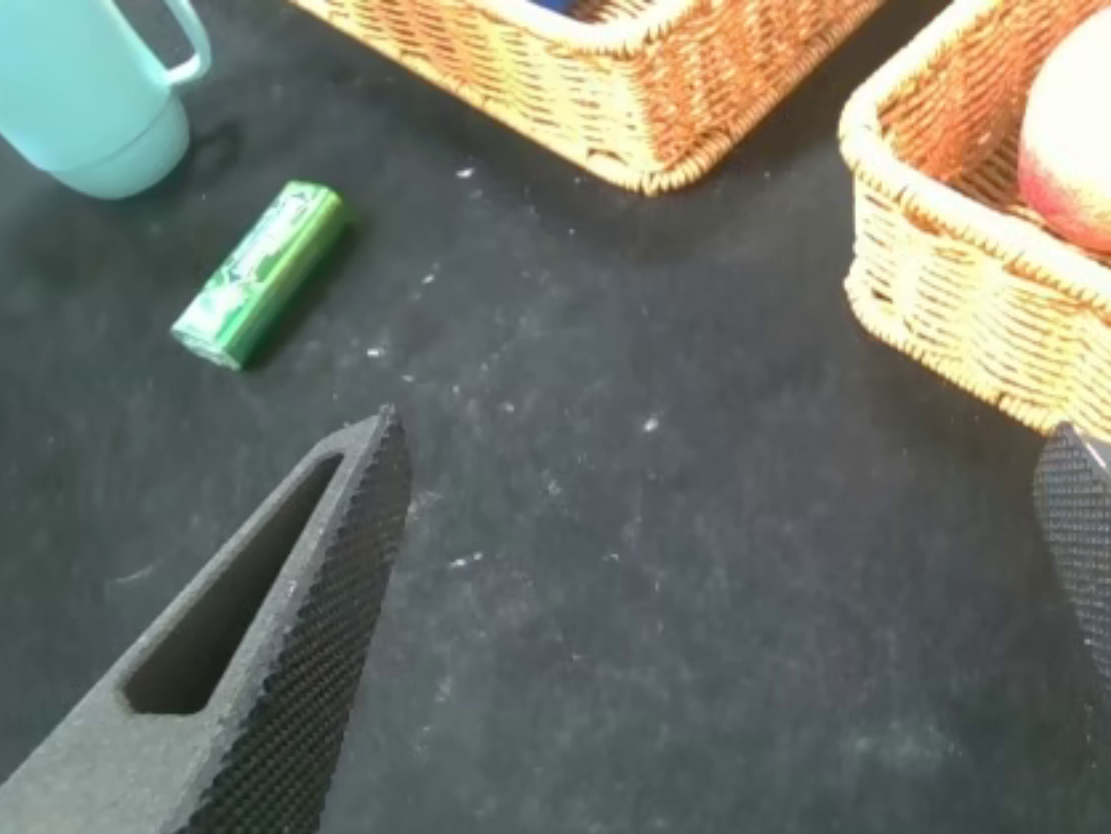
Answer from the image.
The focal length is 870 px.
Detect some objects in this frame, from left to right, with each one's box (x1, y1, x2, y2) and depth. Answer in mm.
1. green battery: [171, 181, 346, 370]; 332 mm
2. wicker basket: [293, 0, 882, 195]; 300 mm

